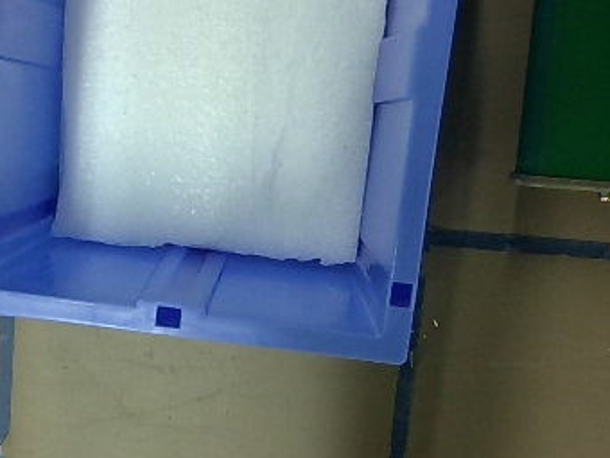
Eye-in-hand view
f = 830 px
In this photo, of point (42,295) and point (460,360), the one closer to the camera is point (42,295).
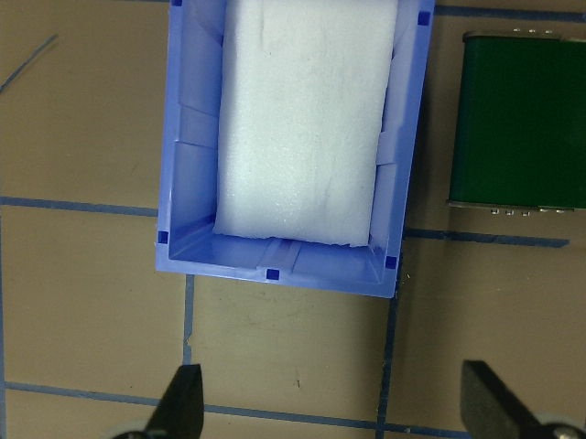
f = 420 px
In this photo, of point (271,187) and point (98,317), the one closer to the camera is point (271,187).
